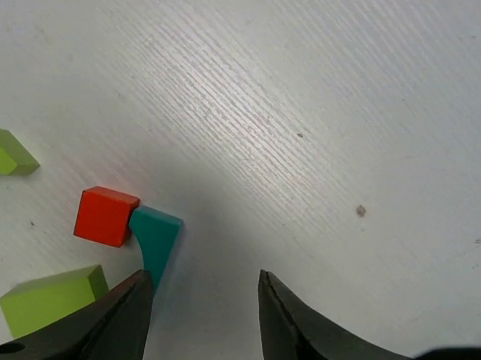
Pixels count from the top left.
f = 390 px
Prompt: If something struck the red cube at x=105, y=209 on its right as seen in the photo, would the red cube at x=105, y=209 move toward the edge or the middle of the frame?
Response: the edge

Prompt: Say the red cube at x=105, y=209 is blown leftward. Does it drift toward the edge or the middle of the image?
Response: the edge

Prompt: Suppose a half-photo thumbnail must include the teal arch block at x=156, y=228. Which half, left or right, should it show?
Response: left

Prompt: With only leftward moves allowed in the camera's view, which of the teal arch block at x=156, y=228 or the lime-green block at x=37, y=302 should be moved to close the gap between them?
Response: the teal arch block

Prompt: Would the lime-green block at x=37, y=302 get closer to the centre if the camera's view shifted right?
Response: no

